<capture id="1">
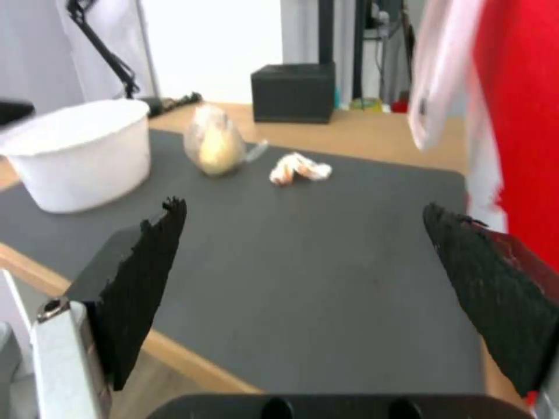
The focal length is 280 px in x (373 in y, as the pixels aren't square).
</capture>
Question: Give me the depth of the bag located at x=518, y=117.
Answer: 16.2 cm.

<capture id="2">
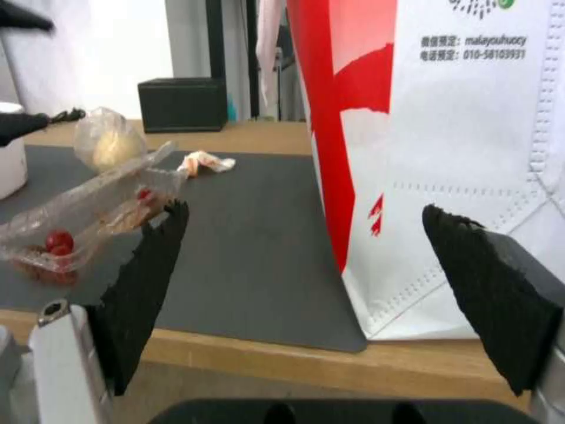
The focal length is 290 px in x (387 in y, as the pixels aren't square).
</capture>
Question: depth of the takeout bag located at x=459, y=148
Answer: 18.3 cm.

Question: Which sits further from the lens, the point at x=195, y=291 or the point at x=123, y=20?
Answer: The point at x=123, y=20.

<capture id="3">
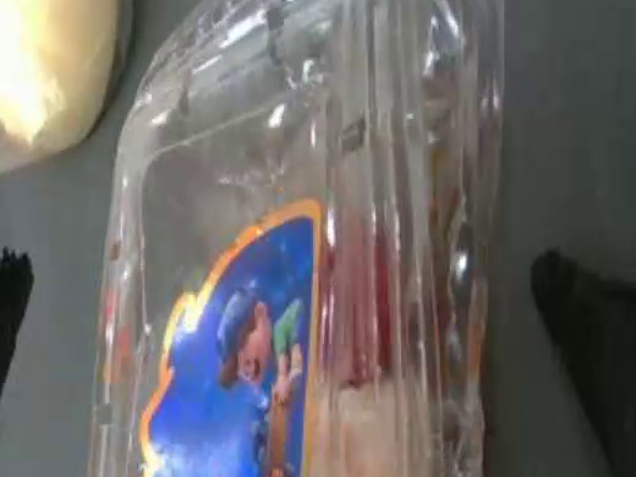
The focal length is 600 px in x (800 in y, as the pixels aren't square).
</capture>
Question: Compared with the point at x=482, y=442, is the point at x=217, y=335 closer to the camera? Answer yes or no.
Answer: No.

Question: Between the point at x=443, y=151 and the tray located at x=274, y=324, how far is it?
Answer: 5.0 cm.

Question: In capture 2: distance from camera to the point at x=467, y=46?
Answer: 16.8 cm.

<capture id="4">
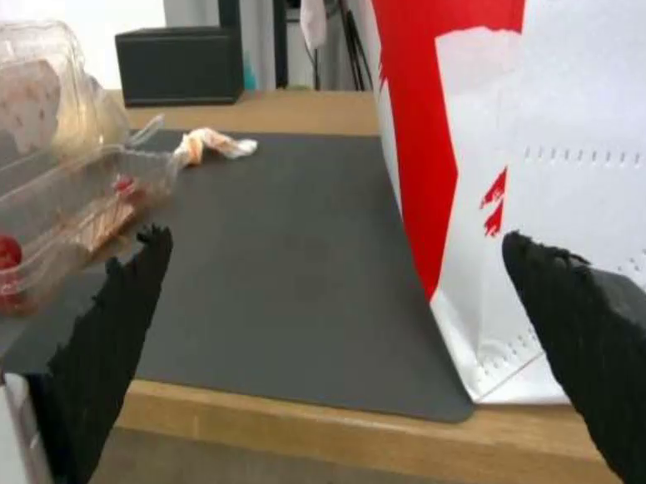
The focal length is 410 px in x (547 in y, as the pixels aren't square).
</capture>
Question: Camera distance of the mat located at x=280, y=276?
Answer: 31.0 cm.

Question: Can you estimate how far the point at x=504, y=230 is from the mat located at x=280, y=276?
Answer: 17.1 cm.

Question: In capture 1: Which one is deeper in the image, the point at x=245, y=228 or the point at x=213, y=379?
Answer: The point at x=245, y=228.

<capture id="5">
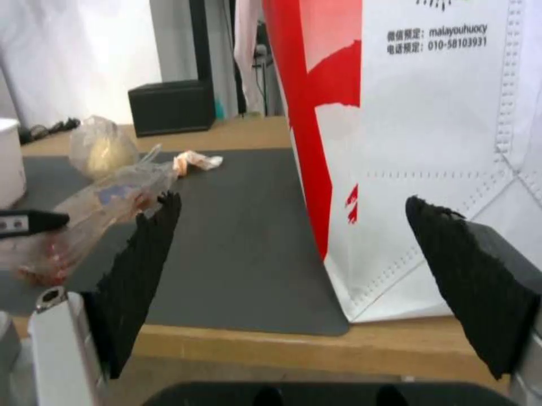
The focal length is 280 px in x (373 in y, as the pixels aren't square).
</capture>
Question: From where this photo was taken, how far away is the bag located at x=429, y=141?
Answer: 18.5 cm.

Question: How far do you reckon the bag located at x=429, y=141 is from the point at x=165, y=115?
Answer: 69.0 cm.

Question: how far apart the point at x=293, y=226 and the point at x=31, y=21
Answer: 102.7 cm.

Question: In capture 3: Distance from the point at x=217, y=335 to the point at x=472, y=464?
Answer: 6.5 cm.

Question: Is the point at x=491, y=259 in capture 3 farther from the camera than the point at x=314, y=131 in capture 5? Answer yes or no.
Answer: No.

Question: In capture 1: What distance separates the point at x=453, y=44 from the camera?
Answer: 17.3 cm.

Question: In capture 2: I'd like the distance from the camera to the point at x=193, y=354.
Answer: 24.8 cm.

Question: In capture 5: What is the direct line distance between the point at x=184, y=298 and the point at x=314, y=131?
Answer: 17.9 cm.

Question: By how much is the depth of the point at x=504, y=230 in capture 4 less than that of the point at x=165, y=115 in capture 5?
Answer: 54.9 cm.

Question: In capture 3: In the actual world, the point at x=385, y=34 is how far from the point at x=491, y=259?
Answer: 4.4 cm.

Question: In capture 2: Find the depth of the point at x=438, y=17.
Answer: 16.7 cm.

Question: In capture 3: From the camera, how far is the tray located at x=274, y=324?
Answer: 14.0 cm.

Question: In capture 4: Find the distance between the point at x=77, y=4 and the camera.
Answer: 83.0 cm.

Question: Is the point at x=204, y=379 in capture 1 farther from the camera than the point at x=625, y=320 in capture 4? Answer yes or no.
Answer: Yes.

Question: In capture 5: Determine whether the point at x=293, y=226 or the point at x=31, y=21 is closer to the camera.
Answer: The point at x=293, y=226.

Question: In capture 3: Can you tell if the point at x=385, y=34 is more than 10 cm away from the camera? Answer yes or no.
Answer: Yes.

